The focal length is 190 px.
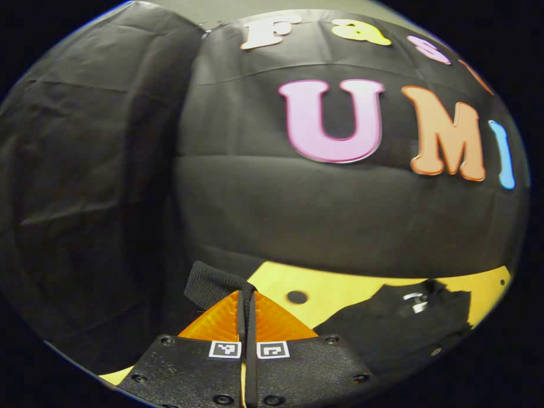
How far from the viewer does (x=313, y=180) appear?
1.663 ft

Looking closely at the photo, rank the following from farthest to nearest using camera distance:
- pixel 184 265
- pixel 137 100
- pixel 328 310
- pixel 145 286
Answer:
pixel 184 265 > pixel 145 286 > pixel 137 100 > pixel 328 310

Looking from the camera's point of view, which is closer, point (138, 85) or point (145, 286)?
point (138, 85)

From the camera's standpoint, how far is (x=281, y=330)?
8.0 centimetres

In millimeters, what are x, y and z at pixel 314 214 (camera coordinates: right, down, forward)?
(124, 34, 524)

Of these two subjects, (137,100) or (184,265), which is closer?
(137,100)

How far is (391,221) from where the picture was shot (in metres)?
0.45

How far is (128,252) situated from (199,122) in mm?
585

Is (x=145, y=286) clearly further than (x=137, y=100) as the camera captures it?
Yes

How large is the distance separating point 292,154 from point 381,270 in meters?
0.49

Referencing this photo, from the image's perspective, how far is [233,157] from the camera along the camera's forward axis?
57.0 cm

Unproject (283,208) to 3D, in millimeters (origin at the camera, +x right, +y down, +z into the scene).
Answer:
(35, 14, 552)

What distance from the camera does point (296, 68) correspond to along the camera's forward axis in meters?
0.44

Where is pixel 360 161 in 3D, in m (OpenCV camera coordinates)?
(0.240, -0.129, 0.452)

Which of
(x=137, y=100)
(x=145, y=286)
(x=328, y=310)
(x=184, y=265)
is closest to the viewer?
(x=328, y=310)

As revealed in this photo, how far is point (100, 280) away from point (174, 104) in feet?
2.53

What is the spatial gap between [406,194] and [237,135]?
553 mm

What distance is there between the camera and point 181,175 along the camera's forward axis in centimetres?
65.1

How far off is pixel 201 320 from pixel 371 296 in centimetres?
46.1

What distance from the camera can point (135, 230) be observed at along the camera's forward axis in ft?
1.59

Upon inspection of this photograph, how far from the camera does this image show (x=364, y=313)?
30.3 centimetres

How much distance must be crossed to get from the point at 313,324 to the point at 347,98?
628 millimetres

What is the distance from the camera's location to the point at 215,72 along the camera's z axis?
547 mm
